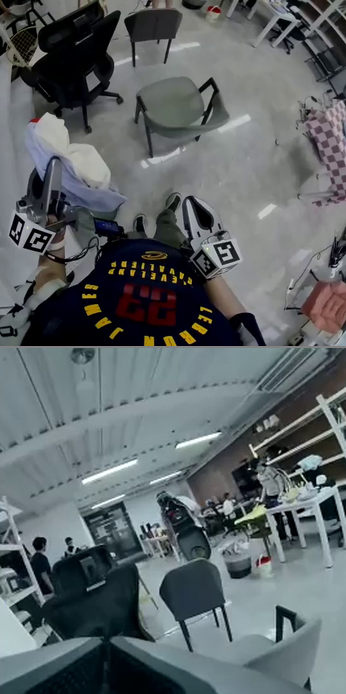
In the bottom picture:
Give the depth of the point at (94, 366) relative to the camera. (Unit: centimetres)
174.4
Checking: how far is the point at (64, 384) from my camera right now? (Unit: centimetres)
173.0
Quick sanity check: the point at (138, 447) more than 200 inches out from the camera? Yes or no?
No
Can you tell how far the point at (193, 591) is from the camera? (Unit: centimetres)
135.8
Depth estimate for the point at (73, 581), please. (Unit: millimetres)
776
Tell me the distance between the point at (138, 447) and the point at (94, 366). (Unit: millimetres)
2624
